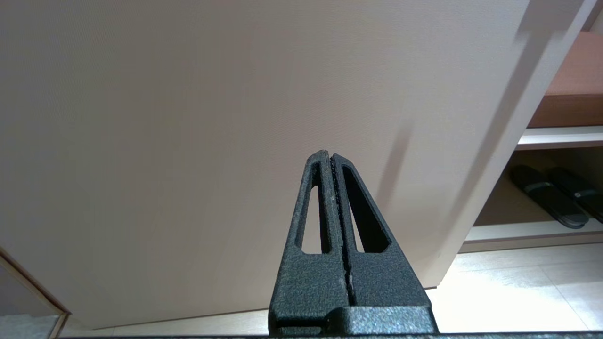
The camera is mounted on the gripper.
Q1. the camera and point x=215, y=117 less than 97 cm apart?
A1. yep

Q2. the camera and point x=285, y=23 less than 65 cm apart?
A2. yep

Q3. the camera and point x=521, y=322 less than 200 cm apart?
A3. yep

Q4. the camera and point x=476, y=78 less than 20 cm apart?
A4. nope

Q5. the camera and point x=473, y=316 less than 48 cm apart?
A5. nope

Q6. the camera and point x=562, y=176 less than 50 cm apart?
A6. nope

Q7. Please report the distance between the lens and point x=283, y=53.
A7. 39.0 cm

